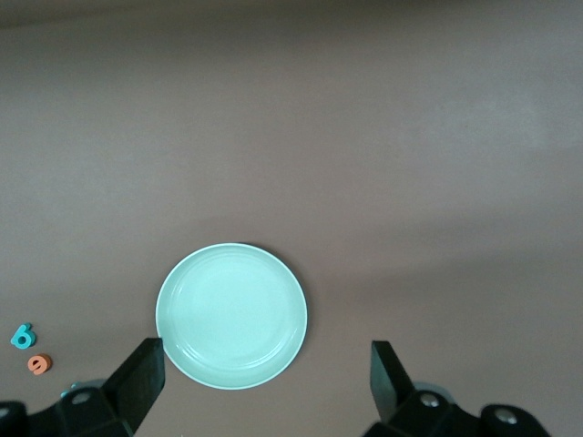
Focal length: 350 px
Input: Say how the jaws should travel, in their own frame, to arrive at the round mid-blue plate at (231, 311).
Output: left 2.8 in; down 4.1 in; forward 12.3 in
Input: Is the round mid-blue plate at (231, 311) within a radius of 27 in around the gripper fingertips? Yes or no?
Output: yes
